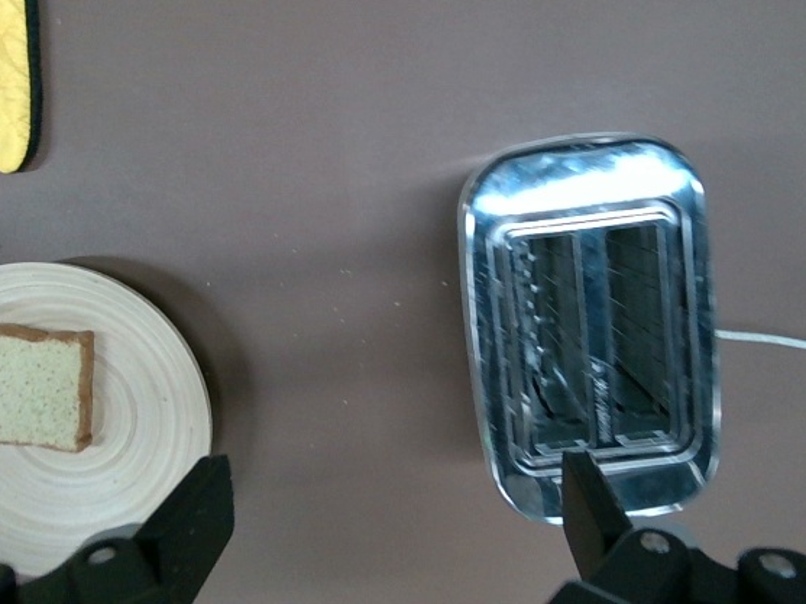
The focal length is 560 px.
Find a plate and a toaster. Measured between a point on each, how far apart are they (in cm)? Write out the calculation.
Plate: pixel (143, 446), depth ≈ 53.6 cm
Toaster: pixel (591, 345), depth ≈ 35.1 cm
Gap in the image plane ≈ 39.9 cm
Depth gap = 53.6 - 35.1 = 18.5 cm
Straight-line distance = √(gap in the image plane² + depth gap²) = √(39.9² + 18.5²) = 44.0 cm
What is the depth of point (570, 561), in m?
0.558
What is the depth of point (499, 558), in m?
0.559
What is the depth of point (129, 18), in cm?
50.8
